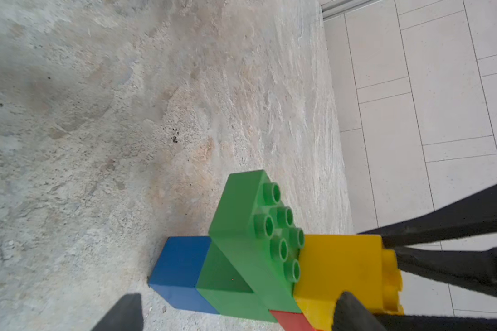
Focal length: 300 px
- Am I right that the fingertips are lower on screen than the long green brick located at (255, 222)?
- Yes.
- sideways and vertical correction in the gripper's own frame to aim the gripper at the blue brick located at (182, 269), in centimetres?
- Move 3.1 centimetres left and 5.7 centimetres down.
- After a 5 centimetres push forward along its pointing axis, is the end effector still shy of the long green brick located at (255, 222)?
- no
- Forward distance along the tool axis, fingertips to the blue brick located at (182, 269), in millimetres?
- Roughly 60 millimetres ahead of the tips.
